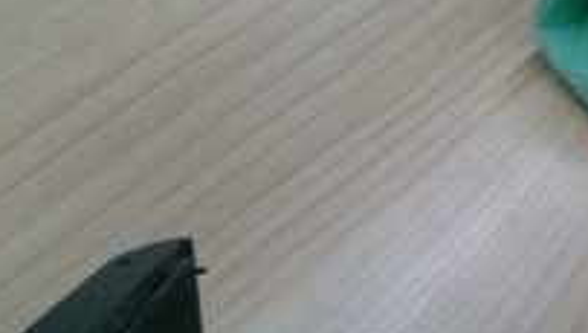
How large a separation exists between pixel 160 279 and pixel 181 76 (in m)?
0.097

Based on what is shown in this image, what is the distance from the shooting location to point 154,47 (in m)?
0.179

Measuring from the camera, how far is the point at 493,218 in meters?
0.141

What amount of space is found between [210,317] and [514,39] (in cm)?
10.7

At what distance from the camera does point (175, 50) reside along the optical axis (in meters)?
0.177

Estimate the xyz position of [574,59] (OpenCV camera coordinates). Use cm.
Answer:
(7.0, -2.7, 15.1)

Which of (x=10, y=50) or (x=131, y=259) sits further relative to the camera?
(x=10, y=50)

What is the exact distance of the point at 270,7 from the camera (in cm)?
18.2

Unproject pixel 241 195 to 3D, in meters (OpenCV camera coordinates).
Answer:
(-0.012, 0.007, 0.152)

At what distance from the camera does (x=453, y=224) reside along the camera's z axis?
0.142 metres

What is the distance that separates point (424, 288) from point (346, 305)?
0.018m

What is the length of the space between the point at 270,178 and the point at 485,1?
8.0 cm

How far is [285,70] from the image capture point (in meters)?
0.170

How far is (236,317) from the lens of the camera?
137mm

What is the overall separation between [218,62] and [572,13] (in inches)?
3.58

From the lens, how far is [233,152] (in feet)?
0.521

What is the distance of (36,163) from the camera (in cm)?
16.4

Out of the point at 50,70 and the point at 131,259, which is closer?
the point at 131,259

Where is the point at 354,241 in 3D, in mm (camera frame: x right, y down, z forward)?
(14, 17, 142)

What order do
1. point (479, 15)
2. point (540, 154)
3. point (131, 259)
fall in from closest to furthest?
point (131, 259) < point (540, 154) < point (479, 15)

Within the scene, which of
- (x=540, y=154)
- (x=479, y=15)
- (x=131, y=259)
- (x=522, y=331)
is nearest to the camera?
(x=131, y=259)

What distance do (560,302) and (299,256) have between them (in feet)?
0.194

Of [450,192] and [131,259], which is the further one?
[450,192]
